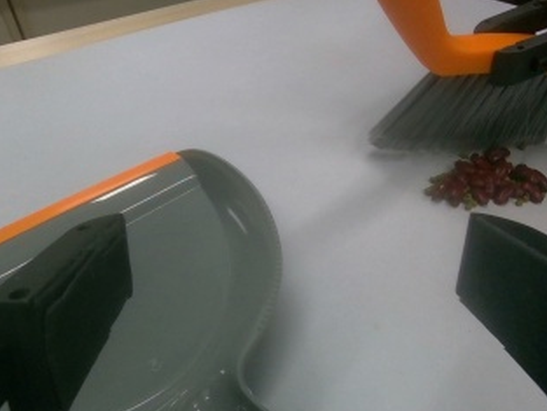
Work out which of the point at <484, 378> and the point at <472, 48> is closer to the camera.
The point at <484, 378>
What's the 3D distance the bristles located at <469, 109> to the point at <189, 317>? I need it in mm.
222 mm
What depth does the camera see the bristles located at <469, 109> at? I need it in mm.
259 mm
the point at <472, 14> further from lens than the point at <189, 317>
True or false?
True
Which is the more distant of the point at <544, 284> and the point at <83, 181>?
The point at <83, 181>
